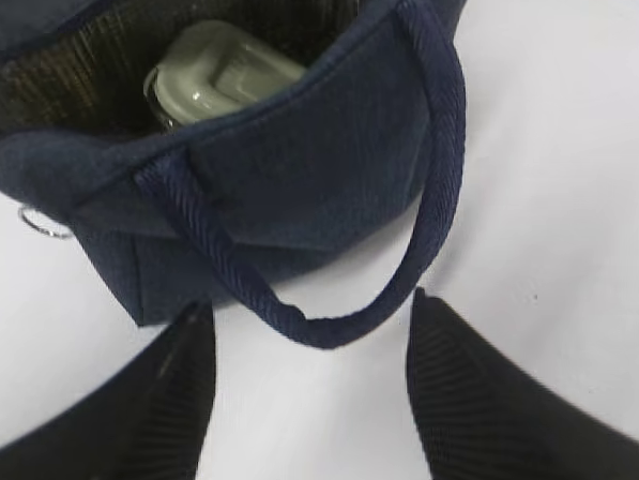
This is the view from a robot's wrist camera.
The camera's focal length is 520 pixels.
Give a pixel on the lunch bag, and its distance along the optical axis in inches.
[293, 163], 7.5 inches
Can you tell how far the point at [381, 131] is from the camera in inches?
Around 8.3 inches.
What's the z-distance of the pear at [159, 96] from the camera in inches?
This photo doesn't show any pear.
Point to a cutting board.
I'd need a view that shows the cutting board, and this one doesn't.
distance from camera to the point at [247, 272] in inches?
Around 7.1 inches.
